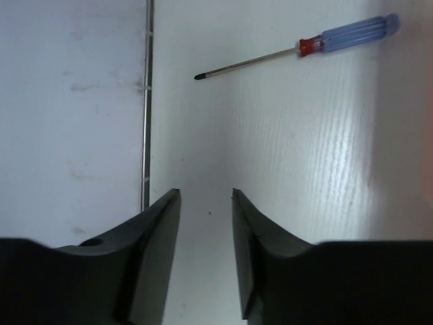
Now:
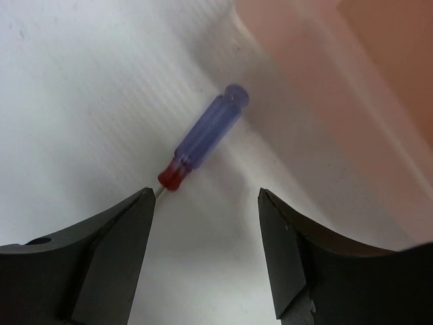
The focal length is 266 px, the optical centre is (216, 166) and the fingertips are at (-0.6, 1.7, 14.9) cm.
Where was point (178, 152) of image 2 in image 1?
[325, 34]
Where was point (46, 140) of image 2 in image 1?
out of view
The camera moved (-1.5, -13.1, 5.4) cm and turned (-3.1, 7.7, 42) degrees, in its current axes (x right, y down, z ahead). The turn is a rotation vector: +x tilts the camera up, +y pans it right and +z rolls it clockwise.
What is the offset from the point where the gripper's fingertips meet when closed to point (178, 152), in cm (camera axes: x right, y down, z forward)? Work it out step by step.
Same point in image 1: (325, 34)
Lens distortion: small
With the camera's turn undone = (325, 34) rotated by (3.1, -7.7, -42) degrees = (170, -8)
Parallax in y = -8 - 152 = -160 px
Pixels from centre = -8 - 166 = -174 px
Depth = (focal length · move down - pixels from centre · move ahead) / parallax = (266 · (-13.1) - (-174) · 5.4) / (-160) = (-3484.6 - (-939.6)) / (-160) = -2545 / (-160) = 15.9 cm
Right of the camera = (x - centre x) · depth / focal length = (178 - 216) · 15.9 / 266 = -2.3 cm
Down from the camera = (y - centre y) · depth / focal length = (152 - 166) · 15.9 / 266 = -0.8 cm
From the fingertips = (right, down, depth) - fingertips = (-2.3, -0.8, 15.9) - (-0.6, 1.7, 14.9) = (-1.7, -2.5, 1.0) cm
If I closed now, would that point be between the fingertips? no
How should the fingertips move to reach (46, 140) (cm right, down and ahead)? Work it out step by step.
Same point in image 1: out of view, so can't triangulate
Depth ≈ 16.4 cm
Right of the camera ≈ -10.7 cm
Down from the camera ≈ -1.6 cm
From the fingertips = (right, down, depth) - fingertips = (-10.7, -1.6, 16.4) - (-0.6, 1.7, 14.9) = (-10.1, -3.3, 1.5) cm
If I closed now, would that point be between the fingertips? no
